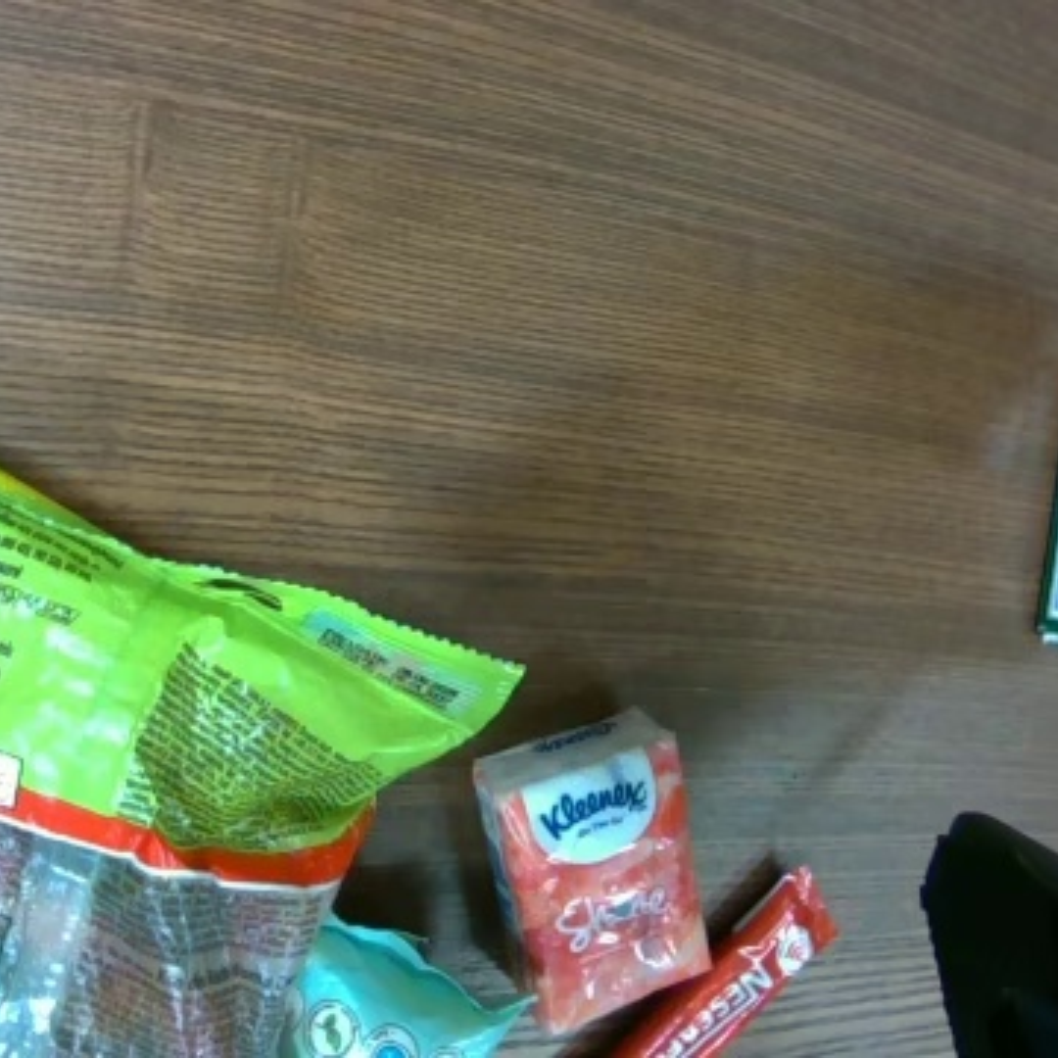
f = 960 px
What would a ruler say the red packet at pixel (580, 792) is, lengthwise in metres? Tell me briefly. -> 0.074 meters or so.
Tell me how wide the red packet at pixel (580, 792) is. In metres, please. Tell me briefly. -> 0.051 meters wide.
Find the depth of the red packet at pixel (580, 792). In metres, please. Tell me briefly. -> Around 0.243 meters.
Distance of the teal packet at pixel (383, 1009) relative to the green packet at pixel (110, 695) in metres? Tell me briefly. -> Roughly 0.109 meters.
